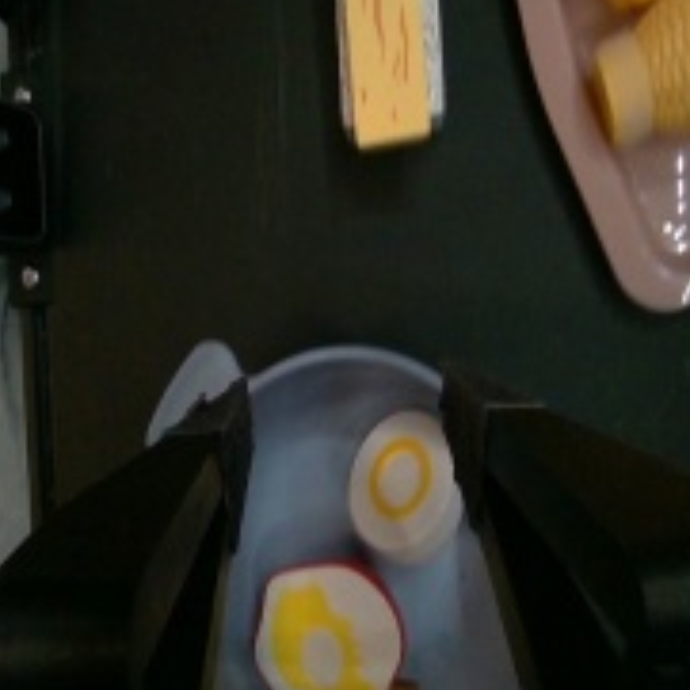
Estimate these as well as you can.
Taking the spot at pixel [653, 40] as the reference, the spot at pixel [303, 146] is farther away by 4.2 cm.
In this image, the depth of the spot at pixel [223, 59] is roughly 25.2 cm.
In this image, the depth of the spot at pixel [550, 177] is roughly 23.8 cm.
